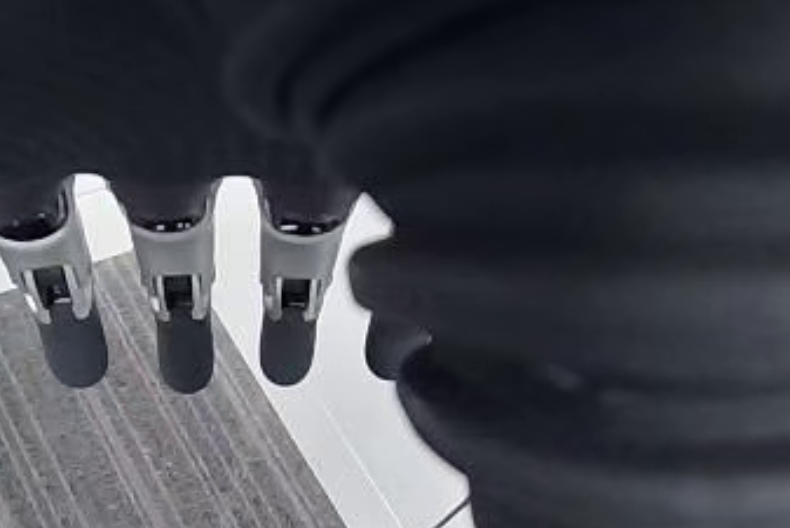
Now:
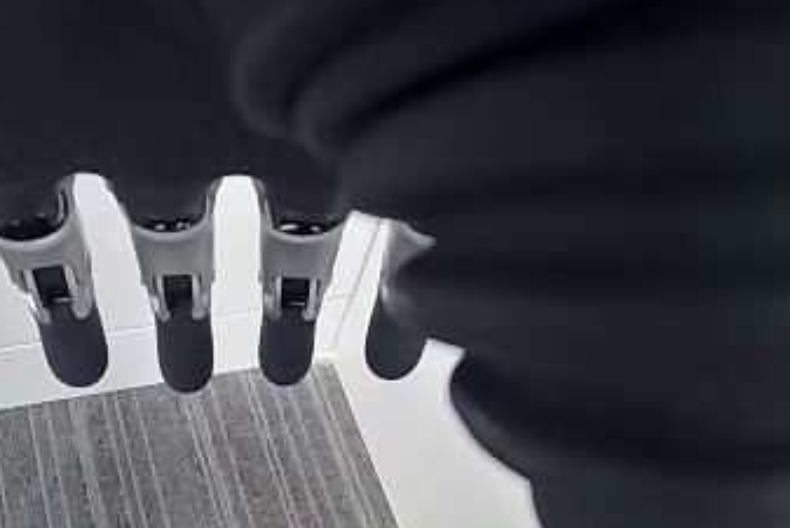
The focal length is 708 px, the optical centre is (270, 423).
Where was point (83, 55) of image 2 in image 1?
on the gripper
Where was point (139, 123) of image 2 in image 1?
on the gripper
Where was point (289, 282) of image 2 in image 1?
on the gripper
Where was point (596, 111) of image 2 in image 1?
on the gripper
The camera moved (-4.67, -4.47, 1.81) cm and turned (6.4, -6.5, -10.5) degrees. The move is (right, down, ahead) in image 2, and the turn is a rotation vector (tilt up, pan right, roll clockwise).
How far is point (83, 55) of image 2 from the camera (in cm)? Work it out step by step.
Same point in image 1: it moves with the camera, so can't triangulate
Depth ~ 7.3 cm
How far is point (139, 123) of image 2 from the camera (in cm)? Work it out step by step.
Same point in image 1: it moves with the camera, so can't triangulate
Depth ~ 8.2 cm
